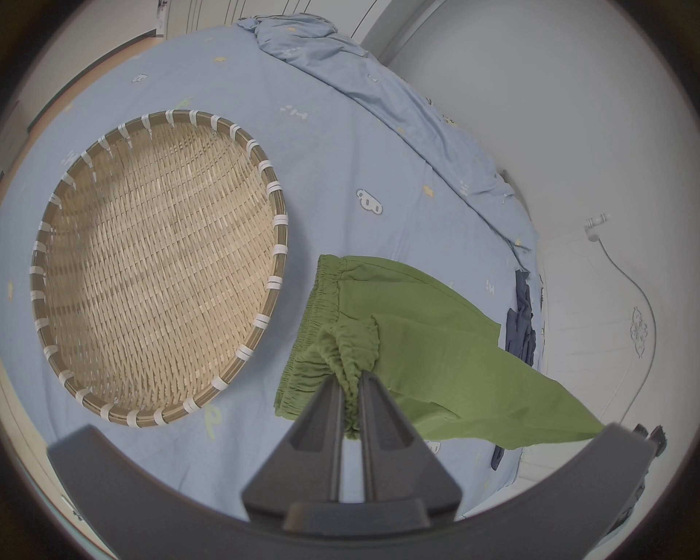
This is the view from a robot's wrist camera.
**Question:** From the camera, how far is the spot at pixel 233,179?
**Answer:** 17.1 centimetres

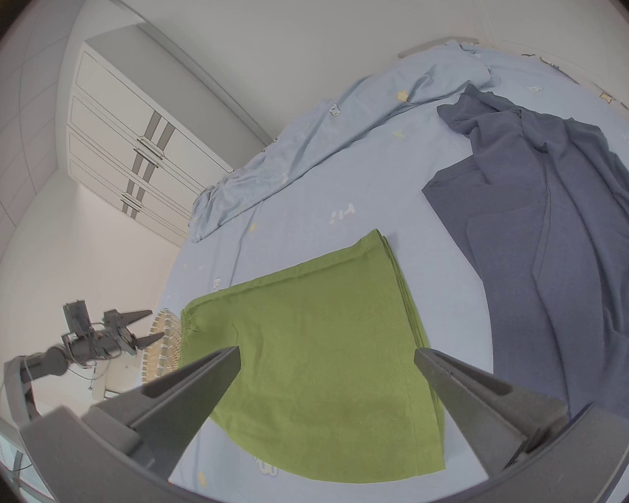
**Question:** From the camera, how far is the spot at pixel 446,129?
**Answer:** 27.8 centimetres

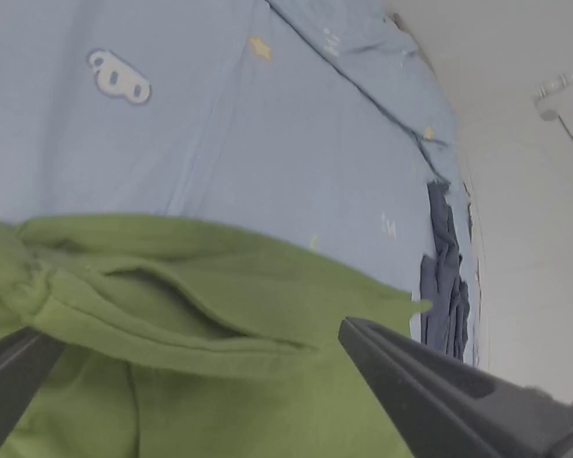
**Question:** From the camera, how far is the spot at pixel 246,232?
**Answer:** 21.2 centimetres

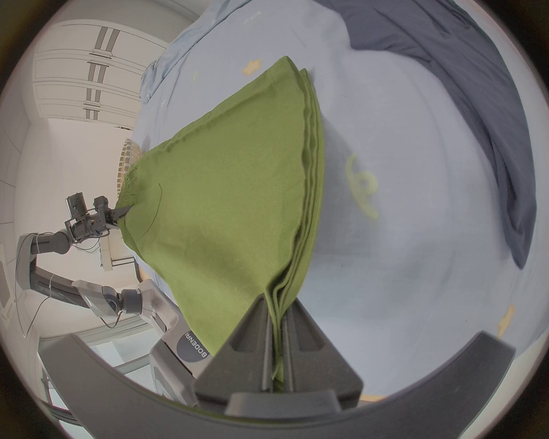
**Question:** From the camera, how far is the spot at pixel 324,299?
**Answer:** 11.6 centimetres

